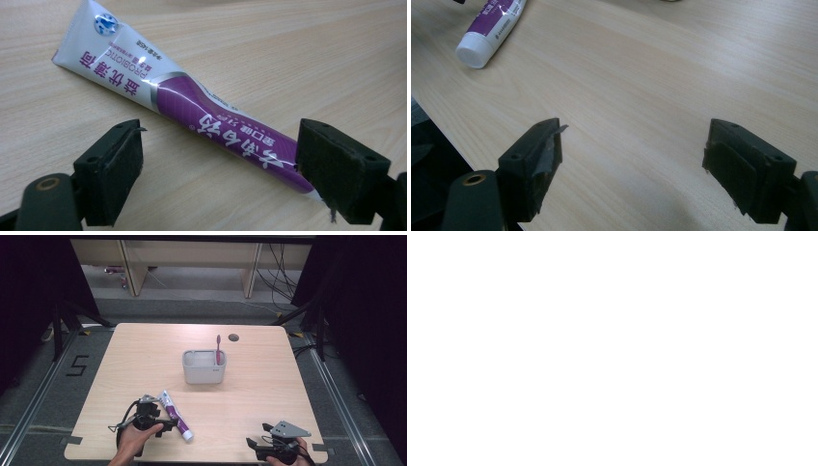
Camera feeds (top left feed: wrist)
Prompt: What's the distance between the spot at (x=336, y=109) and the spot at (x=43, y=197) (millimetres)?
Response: Approximately 214 mm.

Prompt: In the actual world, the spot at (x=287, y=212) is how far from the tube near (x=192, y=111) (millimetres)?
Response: 95 mm

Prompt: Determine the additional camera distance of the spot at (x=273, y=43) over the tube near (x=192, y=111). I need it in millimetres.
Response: 78 mm.

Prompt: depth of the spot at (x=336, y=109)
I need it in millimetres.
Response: The depth is 189 mm.

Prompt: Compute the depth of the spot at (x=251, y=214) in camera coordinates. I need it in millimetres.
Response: It's about 132 mm away.

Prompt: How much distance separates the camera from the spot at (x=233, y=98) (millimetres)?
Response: Roughly 159 mm from the viewpoint.

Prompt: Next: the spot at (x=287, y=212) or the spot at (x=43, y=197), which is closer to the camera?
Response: Going with the spot at (x=43, y=197).

